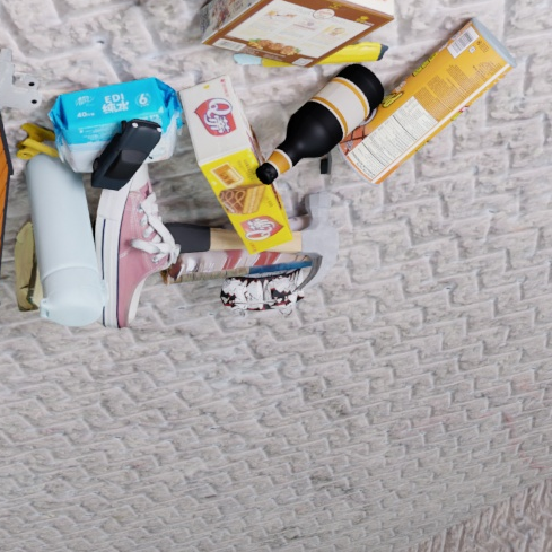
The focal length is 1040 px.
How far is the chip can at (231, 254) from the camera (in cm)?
142.3
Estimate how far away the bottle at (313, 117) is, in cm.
116.4
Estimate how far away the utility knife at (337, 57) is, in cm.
116.1
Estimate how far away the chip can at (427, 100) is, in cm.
120.7
